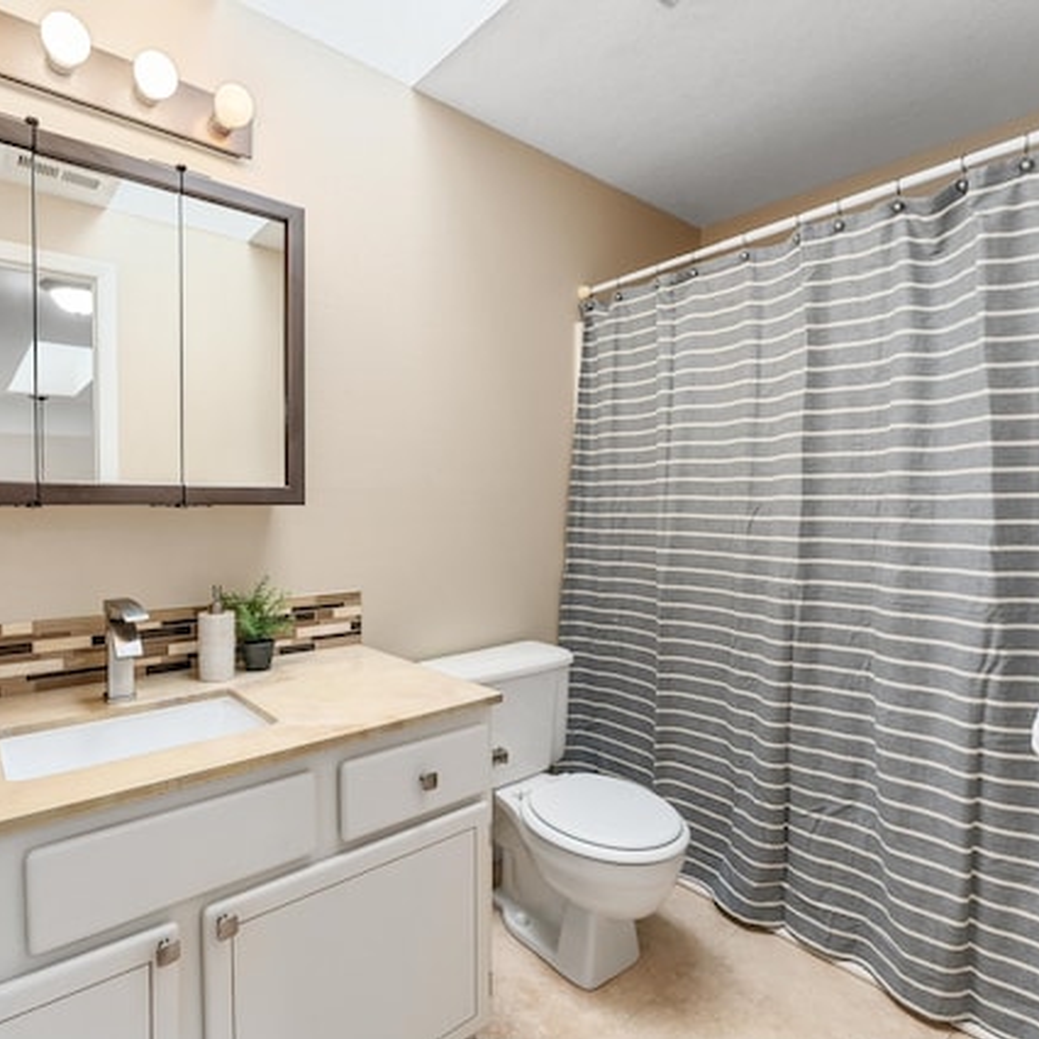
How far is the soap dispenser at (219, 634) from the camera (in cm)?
144.4
